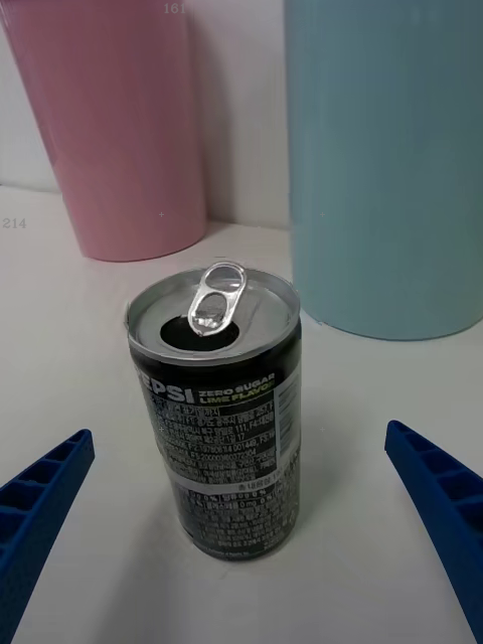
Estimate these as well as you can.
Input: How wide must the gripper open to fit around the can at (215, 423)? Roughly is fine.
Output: 48 millimeters
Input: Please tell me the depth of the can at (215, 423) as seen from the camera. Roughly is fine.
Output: 110 millimeters
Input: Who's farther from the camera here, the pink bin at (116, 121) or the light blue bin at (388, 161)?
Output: the pink bin
